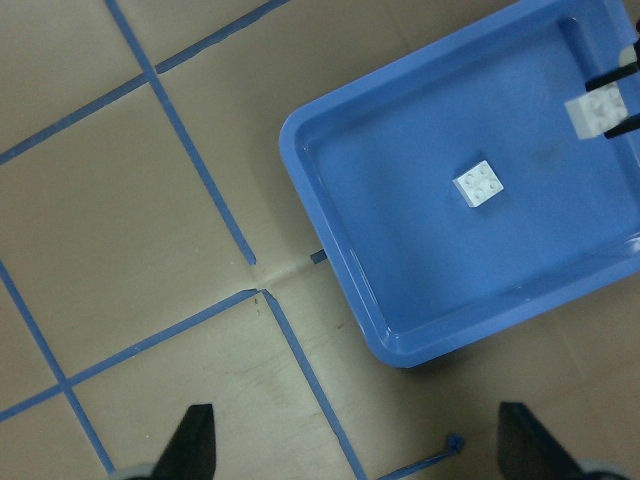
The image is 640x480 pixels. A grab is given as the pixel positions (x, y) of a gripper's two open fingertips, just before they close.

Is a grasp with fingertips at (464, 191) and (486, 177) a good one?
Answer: No

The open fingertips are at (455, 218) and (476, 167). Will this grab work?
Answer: No

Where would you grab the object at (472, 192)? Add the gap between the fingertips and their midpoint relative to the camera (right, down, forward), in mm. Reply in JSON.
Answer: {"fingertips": [[451, 200], [499, 168]], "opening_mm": 55, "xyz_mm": [149, -56, 452]}

